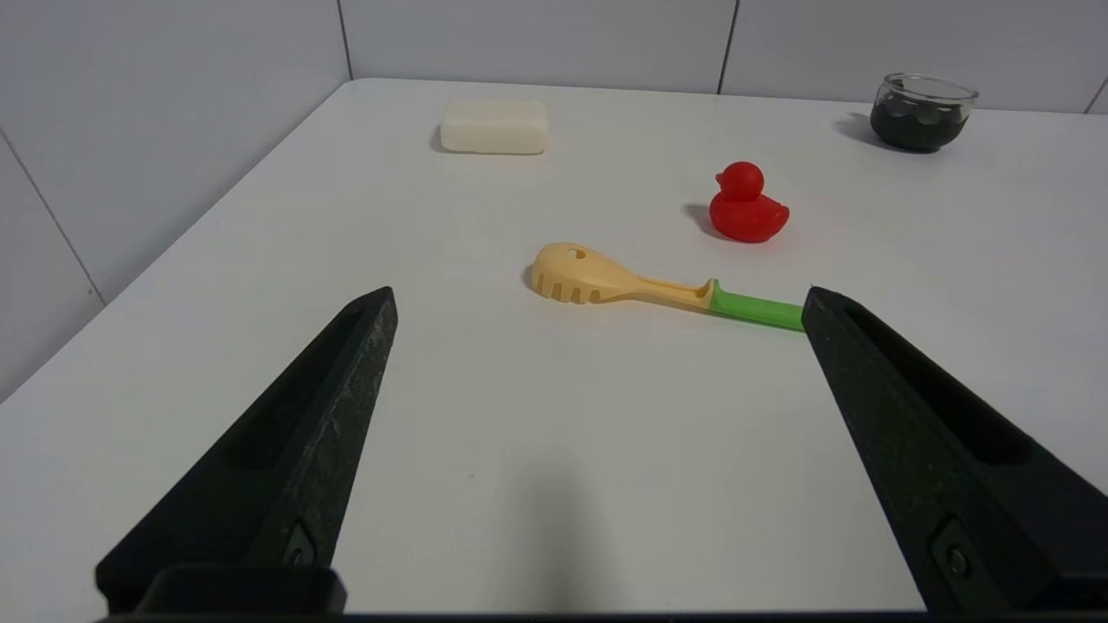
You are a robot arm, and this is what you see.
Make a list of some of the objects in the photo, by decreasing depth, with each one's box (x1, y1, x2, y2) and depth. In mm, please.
- glass bowl: [870, 73, 978, 152], 480 mm
- white sponge block: [440, 100, 548, 154], 458 mm
- red rubber duck: [709, 162, 789, 243], 364 mm
- yellow green pasta spoon: [531, 243, 803, 331], 309 mm

